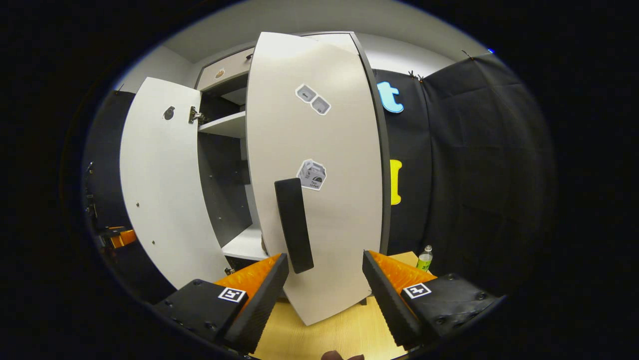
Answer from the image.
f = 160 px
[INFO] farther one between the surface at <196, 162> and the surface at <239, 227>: surface at <239, 227>
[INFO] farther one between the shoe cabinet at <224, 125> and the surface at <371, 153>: shoe cabinet at <224, 125>
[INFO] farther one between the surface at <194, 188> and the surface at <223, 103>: surface at <223, 103>
